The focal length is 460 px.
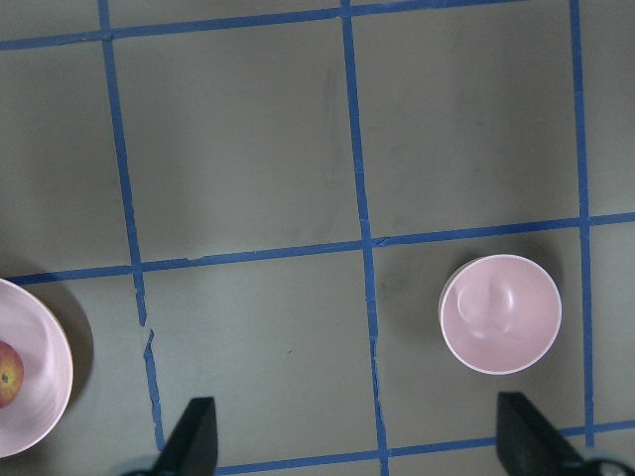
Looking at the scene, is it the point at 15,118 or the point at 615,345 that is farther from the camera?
the point at 615,345

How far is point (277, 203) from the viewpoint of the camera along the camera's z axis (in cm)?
48.7

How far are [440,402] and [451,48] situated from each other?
0.382 meters

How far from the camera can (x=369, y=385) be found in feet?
1.666

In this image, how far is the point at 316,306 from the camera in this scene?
0.498 meters

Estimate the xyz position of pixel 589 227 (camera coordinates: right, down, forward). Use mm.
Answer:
(295, -13, 500)

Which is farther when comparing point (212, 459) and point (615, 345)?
point (615, 345)

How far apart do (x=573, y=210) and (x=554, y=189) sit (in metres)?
0.032

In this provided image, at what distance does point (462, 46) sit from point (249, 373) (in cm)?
41.4

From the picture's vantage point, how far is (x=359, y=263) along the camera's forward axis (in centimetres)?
49.5

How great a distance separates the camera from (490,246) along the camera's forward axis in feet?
1.638

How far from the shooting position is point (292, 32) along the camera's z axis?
18.59 inches

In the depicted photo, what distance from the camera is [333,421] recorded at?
0.510 meters

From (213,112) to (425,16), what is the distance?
9.44 inches

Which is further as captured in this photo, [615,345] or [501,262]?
[615,345]

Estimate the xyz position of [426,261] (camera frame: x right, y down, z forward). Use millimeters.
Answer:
(116, 23, 498)

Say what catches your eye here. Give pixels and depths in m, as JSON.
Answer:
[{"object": "bowl", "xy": [500, 313], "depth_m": 0.501}]

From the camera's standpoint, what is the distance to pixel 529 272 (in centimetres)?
46.5
